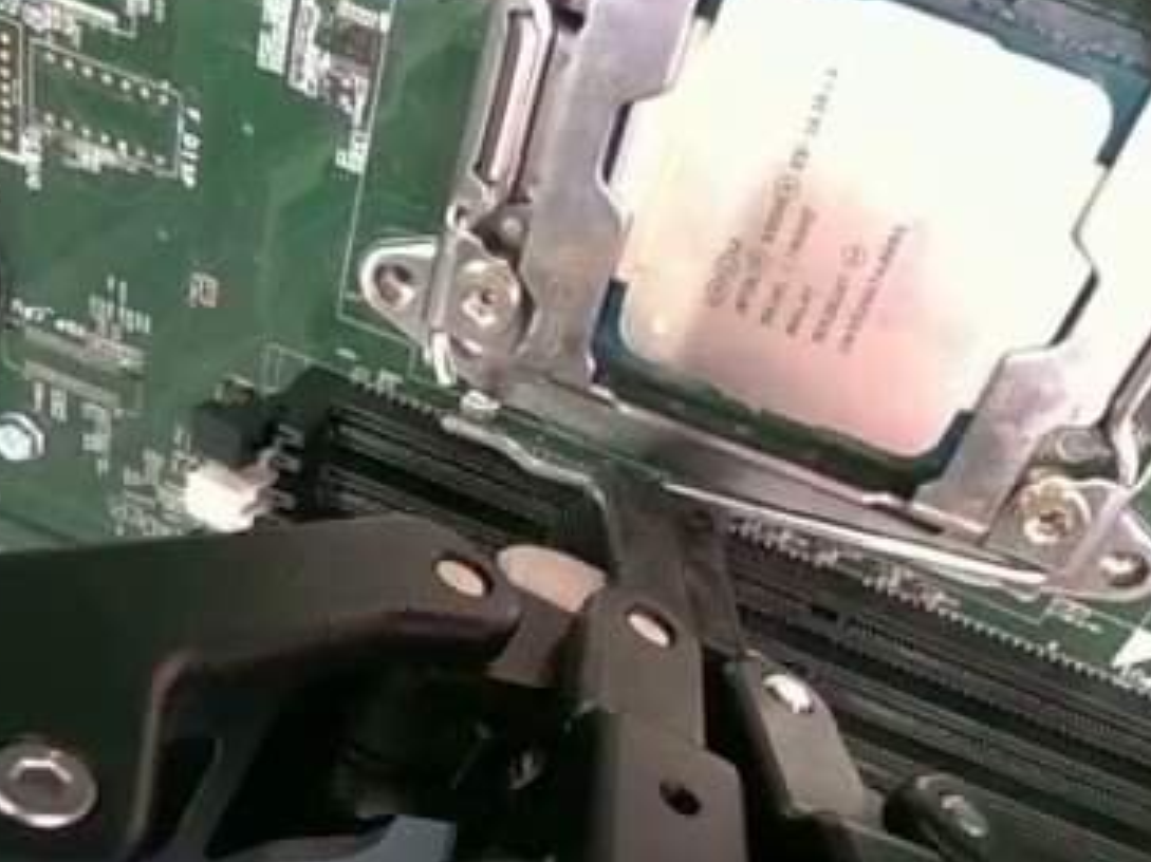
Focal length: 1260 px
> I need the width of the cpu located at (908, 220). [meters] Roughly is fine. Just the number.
0.05
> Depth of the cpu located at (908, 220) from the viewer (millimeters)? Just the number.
127
